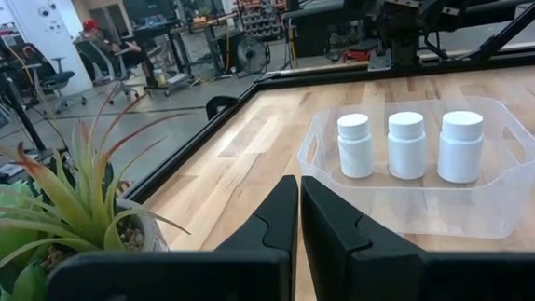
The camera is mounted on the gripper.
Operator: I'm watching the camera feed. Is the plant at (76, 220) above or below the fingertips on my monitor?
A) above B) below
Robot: B)
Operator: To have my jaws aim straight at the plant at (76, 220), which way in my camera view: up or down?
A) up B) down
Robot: B)
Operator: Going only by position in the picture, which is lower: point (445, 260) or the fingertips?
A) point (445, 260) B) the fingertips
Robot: A)
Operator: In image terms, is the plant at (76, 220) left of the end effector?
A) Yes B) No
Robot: A)
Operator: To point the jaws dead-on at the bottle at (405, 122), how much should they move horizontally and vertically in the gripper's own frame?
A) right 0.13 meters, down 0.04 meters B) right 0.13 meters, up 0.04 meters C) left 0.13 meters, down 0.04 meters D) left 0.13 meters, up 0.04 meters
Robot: A)
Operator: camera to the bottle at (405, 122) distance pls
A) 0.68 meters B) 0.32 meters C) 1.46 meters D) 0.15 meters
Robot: B)
